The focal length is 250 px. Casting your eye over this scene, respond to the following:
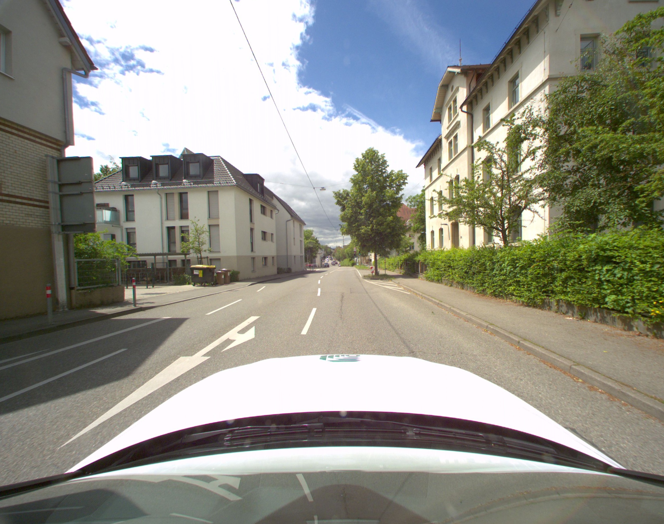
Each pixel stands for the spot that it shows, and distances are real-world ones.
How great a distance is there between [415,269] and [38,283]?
19.4 meters

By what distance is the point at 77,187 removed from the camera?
24.8 feet

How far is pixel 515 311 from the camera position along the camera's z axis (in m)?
6.28

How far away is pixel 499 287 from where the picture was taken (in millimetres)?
8166

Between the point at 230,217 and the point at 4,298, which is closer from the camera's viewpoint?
the point at 4,298

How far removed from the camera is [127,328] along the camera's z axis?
236 inches

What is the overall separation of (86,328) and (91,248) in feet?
16.3

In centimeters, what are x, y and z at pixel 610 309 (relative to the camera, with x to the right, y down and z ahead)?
(523, 92, 475)

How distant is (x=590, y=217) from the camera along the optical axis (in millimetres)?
6793

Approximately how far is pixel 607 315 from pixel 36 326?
1221 centimetres

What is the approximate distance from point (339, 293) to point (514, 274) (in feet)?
23.4

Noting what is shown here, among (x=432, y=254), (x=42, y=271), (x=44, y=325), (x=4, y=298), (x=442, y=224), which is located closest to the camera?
(x=44, y=325)

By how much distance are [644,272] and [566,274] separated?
145 cm

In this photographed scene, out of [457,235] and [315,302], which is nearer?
[315,302]

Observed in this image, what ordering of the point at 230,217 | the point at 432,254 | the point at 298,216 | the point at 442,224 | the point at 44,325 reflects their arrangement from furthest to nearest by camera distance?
1. the point at 298,216
2. the point at 442,224
3. the point at 230,217
4. the point at 432,254
5. the point at 44,325

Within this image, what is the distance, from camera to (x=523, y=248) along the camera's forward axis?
6956mm

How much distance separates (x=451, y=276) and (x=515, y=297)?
481 cm

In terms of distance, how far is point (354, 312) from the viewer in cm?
739

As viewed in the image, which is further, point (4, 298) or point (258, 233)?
point (258, 233)

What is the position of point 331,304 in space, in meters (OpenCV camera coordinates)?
(-0.20, 1.58, 9.01)

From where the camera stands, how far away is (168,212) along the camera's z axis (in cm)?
2134

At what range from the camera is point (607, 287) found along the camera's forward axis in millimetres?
4661

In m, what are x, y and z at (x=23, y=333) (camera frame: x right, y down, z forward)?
(-6.81, 1.56, 5.41)
